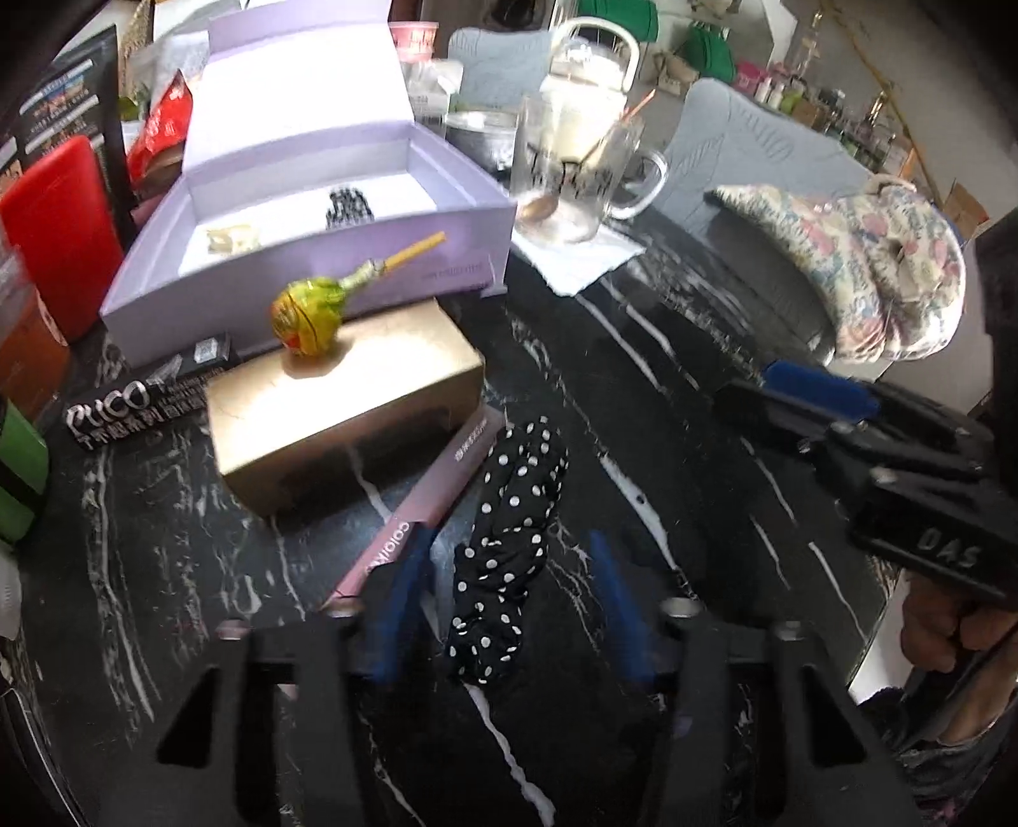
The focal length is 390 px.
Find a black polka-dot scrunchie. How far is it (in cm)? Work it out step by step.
Position in the image: (500, 561)
Edges: (470, 538), (544, 560)
Apparent size = √((544 − 470)² + (560 − 538)²) = 77 px
True size ≈ 2.4 cm
Distance = focal length × true size / apparent size = 390 × 2.4 / 77 = 12.2 cm
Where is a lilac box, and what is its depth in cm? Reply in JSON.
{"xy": [266, 165], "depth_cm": 23.6}
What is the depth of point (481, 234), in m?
0.18
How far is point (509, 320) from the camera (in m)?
0.21
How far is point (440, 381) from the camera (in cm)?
13.1
